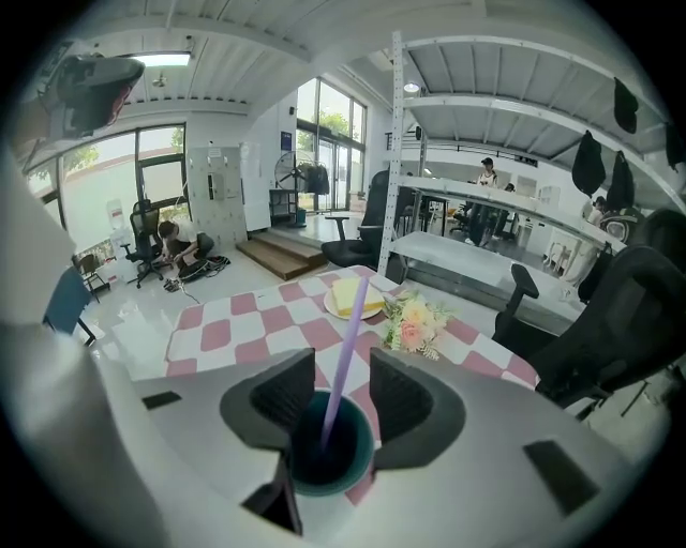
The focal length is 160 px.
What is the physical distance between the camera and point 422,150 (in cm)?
99.0

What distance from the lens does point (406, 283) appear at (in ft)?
4.645

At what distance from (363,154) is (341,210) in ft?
7.424

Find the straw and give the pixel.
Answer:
[344,360]

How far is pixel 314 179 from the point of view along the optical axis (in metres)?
3.564

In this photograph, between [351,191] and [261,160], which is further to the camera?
[351,191]

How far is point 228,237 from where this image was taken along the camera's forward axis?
2463mm

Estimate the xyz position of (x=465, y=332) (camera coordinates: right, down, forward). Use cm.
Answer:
(28.2, 14.1, 31.2)

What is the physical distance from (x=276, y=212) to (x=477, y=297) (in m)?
3.738

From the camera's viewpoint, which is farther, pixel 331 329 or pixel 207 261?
pixel 207 261

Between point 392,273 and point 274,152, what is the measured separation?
3.436 meters

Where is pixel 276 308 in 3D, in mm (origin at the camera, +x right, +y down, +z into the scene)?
(-169, 91, 377)

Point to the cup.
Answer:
(362, 462)

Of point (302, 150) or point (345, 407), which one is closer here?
point (345, 407)

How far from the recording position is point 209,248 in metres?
1.833

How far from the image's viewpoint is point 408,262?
1.493m

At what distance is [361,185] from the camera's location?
555.4cm

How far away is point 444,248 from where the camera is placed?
0.897m

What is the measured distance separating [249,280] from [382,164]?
6.112m
